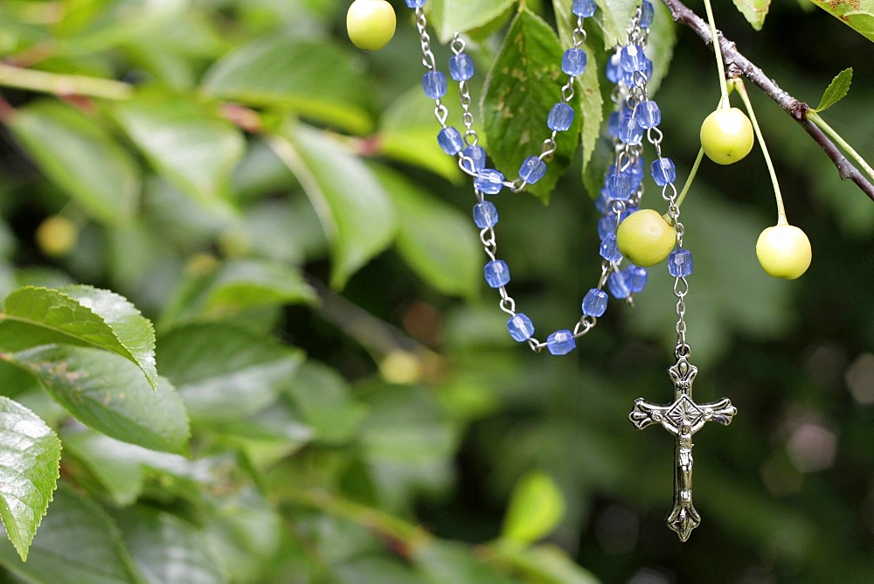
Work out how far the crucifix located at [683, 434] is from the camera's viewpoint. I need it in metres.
0.338 meters.
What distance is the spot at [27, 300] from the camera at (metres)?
0.316 meters.
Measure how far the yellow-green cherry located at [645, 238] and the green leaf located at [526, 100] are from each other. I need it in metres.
0.052 meters.
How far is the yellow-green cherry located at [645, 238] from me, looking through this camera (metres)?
0.316 meters.
